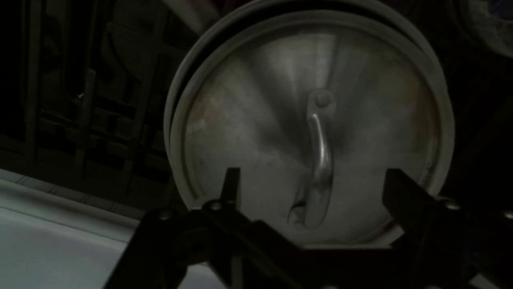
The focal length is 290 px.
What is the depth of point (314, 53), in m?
0.180
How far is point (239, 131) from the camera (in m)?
0.203
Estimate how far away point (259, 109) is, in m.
0.196
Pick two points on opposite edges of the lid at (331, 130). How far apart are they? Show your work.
Physical span ≈ 18.8 cm
Endpoints: (187, 83), (447, 168)
Apparent span = sqrt((447 - 187)^2 + (168 - 83)^2) = 274 px
